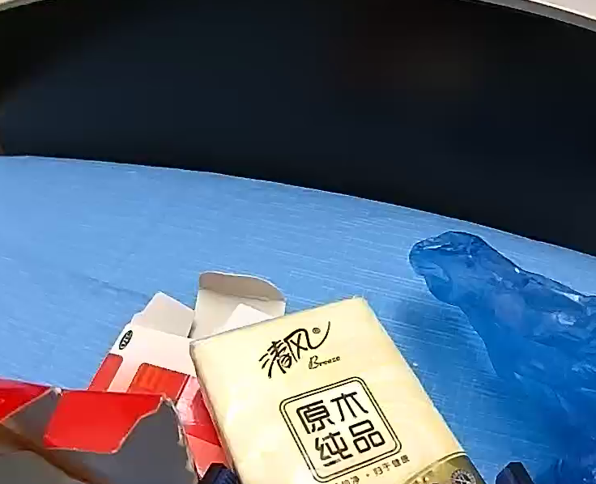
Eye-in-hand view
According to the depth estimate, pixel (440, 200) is 207 mm from the camera.
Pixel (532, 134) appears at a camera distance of 174 mm.
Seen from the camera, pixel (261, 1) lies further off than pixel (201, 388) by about 53 mm.
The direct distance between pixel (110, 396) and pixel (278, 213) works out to 135 mm.
